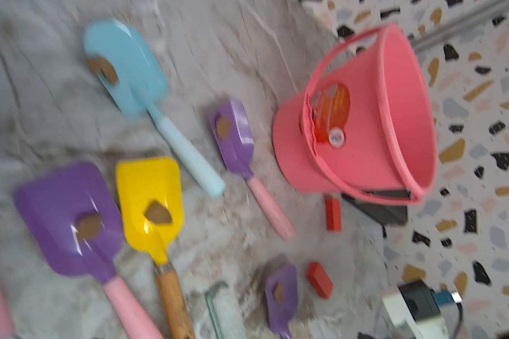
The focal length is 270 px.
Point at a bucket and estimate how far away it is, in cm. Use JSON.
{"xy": [354, 141], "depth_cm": 32.9}
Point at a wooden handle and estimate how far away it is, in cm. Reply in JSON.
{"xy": [172, 297], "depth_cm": 27.0}
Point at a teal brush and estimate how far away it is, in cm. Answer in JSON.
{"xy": [220, 299], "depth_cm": 33.0}
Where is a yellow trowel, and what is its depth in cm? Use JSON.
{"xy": [148, 178], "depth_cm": 27.5}
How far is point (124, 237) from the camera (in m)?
0.264
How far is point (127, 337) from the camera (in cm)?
26.0
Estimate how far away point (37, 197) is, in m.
0.213
